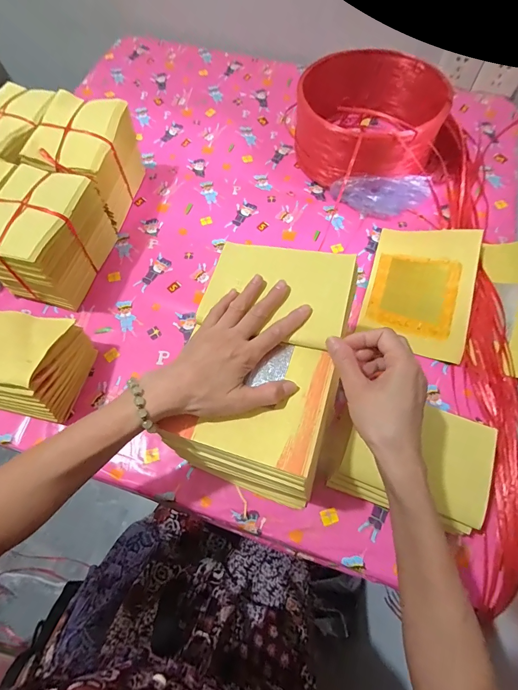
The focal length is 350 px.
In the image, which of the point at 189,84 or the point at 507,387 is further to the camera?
the point at 189,84

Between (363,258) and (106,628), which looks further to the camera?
(363,258)

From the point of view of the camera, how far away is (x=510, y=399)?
1.559 feet

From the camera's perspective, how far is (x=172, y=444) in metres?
0.364

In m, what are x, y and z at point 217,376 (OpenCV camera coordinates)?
(-0.039, 0.030, 0.326)

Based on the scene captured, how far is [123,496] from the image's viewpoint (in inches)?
44.47

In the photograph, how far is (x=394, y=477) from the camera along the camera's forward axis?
276 millimetres

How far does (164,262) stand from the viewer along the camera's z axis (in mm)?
613

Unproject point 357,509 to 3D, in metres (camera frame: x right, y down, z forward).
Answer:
(0.127, 0.210, 0.442)

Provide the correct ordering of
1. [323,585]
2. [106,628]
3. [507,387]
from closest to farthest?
[106,628] → [507,387] → [323,585]

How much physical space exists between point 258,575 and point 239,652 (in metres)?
0.131

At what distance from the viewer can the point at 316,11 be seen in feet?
3.467

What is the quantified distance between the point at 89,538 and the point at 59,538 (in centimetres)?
9.9

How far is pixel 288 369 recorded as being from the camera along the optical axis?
1.156 ft

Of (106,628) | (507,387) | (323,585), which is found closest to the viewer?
(106,628)

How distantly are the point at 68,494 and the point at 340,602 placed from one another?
859mm

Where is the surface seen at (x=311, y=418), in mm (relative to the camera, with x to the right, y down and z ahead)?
(49, 70, 327)

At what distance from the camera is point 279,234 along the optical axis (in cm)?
63.9

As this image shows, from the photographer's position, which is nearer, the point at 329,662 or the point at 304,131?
the point at 304,131

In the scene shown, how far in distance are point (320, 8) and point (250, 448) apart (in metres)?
1.349

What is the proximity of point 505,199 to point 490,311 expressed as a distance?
26.8 cm

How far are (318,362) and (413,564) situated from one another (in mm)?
189

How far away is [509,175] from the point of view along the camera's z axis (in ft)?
2.217
